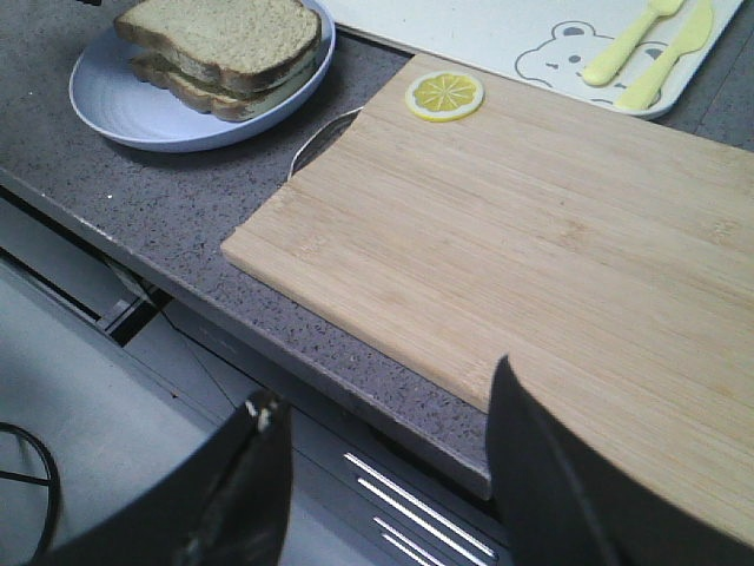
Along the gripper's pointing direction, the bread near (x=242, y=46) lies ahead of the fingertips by 38.1 centimetres.
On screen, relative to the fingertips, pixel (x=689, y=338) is higher.
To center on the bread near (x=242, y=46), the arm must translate left.
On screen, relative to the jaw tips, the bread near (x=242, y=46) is higher.
